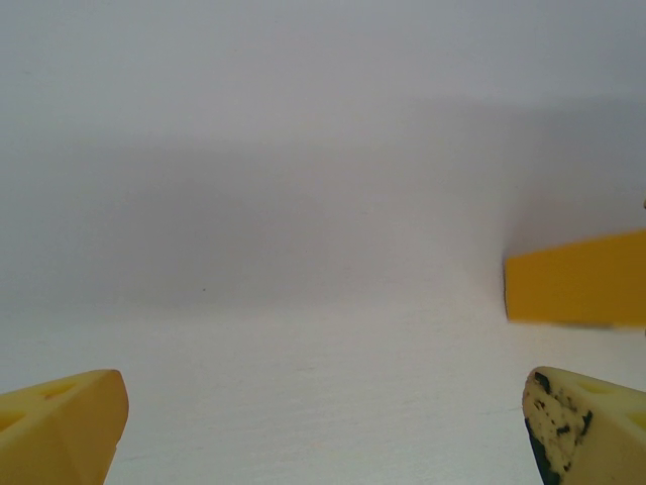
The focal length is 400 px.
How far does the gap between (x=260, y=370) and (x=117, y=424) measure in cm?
11.4

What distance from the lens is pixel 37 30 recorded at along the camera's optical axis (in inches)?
8.64

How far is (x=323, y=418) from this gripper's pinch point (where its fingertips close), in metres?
0.12

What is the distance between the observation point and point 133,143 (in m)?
0.22

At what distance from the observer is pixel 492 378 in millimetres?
232

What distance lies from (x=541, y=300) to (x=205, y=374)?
0.604 feet

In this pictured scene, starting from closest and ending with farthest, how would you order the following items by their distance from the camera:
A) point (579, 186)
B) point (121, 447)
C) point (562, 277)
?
point (121, 447)
point (562, 277)
point (579, 186)

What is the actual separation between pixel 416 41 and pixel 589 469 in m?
0.28

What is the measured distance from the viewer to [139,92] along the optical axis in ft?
0.74

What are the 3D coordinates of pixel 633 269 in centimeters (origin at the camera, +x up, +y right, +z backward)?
(-1.1, 13.1, -16.4)

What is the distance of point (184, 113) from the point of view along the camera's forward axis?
0.23 metres

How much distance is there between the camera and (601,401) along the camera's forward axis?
7.2 centimetres

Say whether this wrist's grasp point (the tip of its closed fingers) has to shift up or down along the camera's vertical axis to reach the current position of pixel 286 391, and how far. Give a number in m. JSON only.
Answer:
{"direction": "down", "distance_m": 0.042}

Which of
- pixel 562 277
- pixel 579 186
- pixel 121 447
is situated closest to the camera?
pixel 121 447

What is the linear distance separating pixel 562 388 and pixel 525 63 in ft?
0.97

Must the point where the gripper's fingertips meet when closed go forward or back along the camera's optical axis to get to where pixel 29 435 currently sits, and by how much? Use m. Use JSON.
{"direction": "back", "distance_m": 0.026}

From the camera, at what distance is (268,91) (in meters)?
0.24

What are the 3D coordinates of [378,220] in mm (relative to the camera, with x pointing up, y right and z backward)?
(13, 35, -239)

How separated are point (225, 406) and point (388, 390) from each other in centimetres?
8.7

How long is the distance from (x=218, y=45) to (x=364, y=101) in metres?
0.10

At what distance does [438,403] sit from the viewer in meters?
0.22

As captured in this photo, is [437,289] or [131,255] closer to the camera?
[131,255]

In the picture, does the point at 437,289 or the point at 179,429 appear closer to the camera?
the point at 179,429

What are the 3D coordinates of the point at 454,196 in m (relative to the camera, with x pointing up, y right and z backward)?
(0.030, 0.088, -0.256)

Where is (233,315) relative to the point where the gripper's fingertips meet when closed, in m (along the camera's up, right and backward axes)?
(-0.004, -0.047, -0.114)

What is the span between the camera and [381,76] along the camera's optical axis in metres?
0.27

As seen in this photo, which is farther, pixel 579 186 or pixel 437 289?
pixel 579 186
